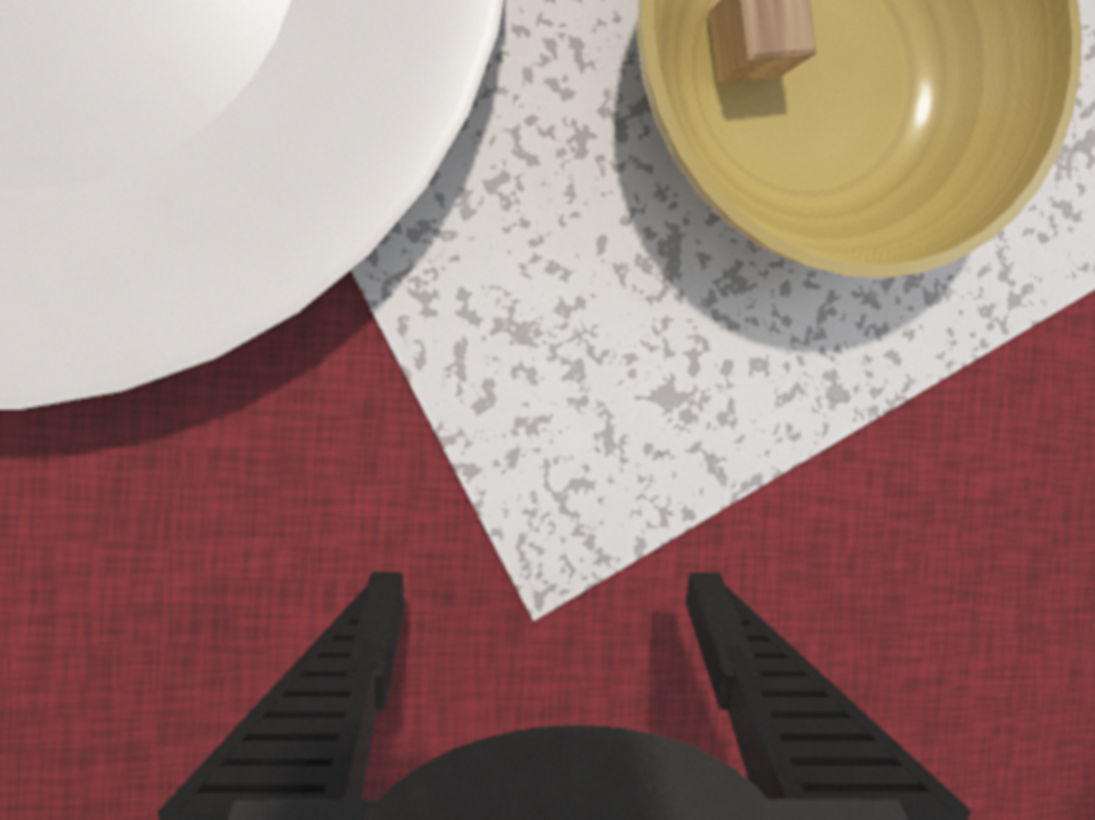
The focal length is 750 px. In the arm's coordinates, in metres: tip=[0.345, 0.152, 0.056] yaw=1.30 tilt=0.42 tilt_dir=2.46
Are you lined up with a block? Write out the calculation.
Block: pixel (761, 29)
Where the gripper would land: (521, 554)
Gap right in the image ≈ 0.055 m
Gap up in the image ≈ 0.132 m
Image right, in the arm's axes = (cos(yaw), sin(yaw)) = (cos(1.30), sin(1.30)) = (0.267, 0.964)
Image up, in the arm's axes = (-sin(yaw), cos(yaw)) = (-0.964, 0.267)
Move = gap right * image right + gap up * image up = 0.055 * (0.267, 0.964) + 0.132 * (-0.964, 0.267) = (-0.113, 0.088) m
Goal = tip + move = (0.345, 0.152) + (-0.113, 0.088) = (0.232, 0.240) m
Distance to move = sqrt((-0.113)^2 + 0.088^2) = 0.143 m
Lined up (within 0.02 m)? 0.143 >= 0.02, so no
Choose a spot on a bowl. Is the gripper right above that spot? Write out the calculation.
Bowl: pixel (888, 83)
Where the gripper would land: (521, 554)
Gap right in the image ≈ 0.104 m
Gap up in the image ≈ 0.130 m
Image right, in the arm's axes = (cos(yaw), sin(yaw)) = (cos(1.30), sin(1.30)) = (0.267, 0.964)
Image up, in the arm's axes = (-sin(yaw), cos(yaw)) = (-0.964, 0.267)
Move = gap right * image right + gap up * image up = 0.104 * (0.267, 0.964) + 0.130 * (-0.964, 0.267) = (-0.098, 0.135) m
Goal = tip + move = (0.345, 0.152) + (-0.098, 0.135) = (0.247, 0.287) m
Distance to move = sqrt((-0.098)^2 + 0.135^2) = 0.167 m
Lined up (within 0.02 m)? 0.167 >= 0.02, so no
